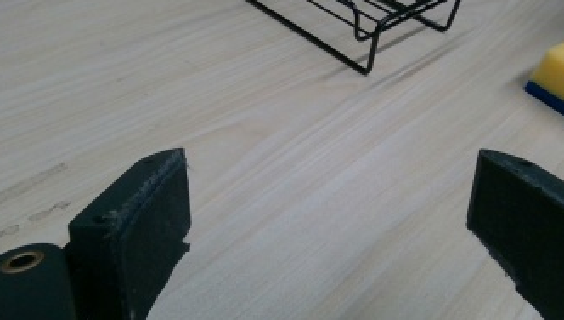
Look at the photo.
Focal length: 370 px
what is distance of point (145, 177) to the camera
roughly 8.1 centimetres
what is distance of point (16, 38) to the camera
roughly 29.5 centimetres
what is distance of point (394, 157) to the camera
roughly 21.9 centimetres
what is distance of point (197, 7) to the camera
roughly 33.2 centimetres
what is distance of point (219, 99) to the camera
roughly 25.1 centimetres
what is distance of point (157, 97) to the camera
roughly 25.1 centimetres
